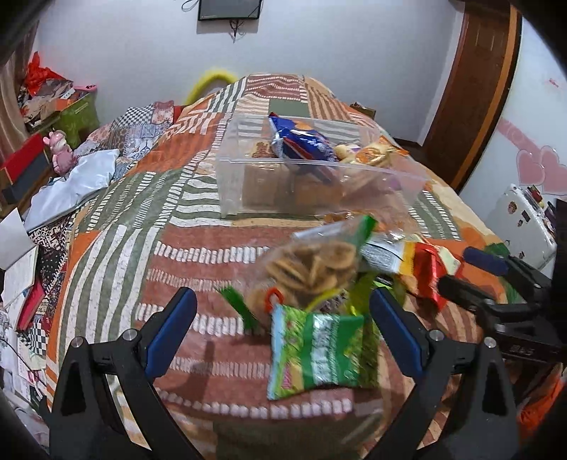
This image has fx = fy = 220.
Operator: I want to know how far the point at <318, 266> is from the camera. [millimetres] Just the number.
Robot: 132
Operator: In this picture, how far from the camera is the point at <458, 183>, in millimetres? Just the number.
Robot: 1065
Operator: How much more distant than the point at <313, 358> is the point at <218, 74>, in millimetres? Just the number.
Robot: 1082
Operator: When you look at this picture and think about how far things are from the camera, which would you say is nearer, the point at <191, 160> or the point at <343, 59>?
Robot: point at <191, 160>
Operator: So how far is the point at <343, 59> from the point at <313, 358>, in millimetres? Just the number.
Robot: 1852
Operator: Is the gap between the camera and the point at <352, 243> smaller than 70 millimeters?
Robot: Nope.
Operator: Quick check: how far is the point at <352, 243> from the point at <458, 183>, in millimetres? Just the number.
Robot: 1469
